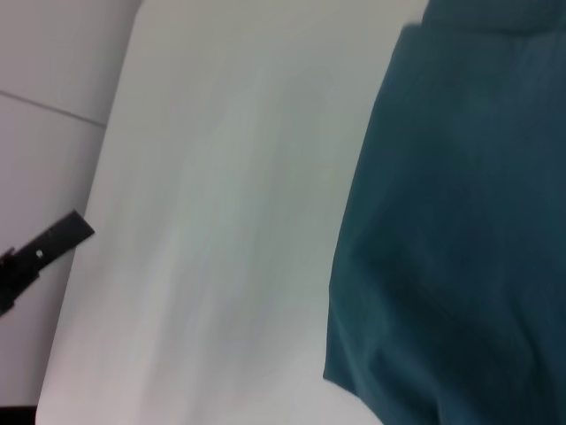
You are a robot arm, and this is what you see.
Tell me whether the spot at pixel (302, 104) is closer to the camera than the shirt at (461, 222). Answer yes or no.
no
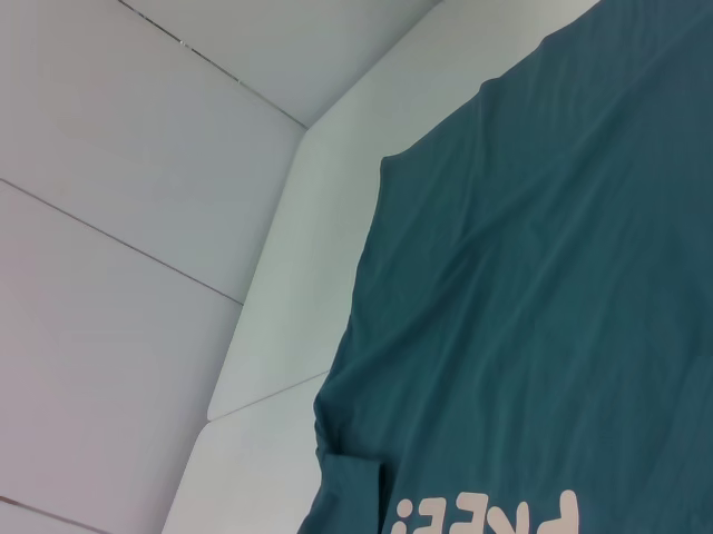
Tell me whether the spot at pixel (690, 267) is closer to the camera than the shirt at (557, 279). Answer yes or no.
yes
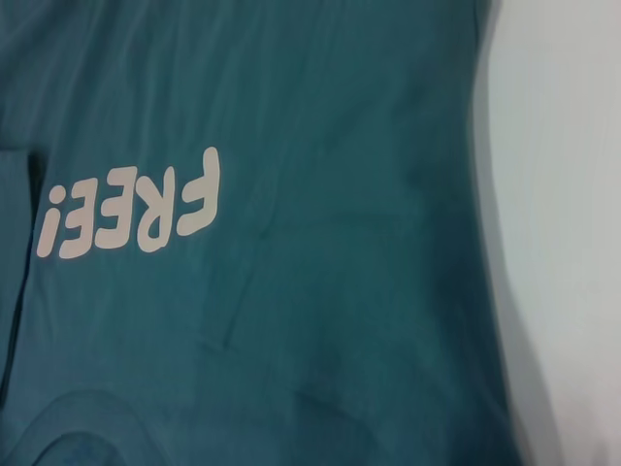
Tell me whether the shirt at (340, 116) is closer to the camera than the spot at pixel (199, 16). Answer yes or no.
yes
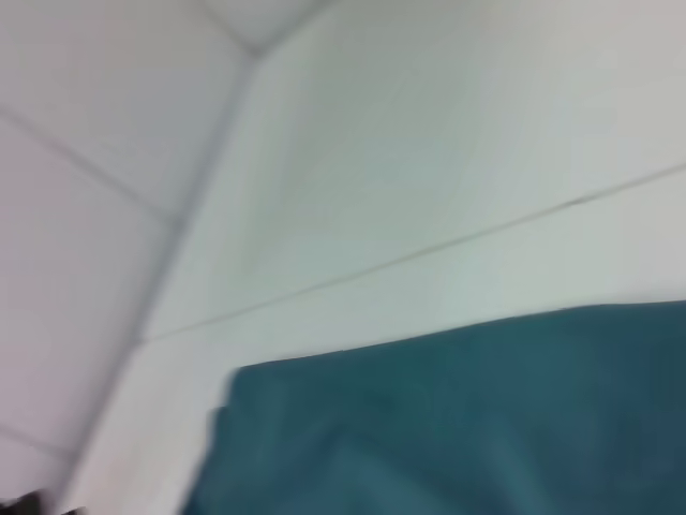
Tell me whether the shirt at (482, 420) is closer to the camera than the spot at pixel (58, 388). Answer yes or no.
yes
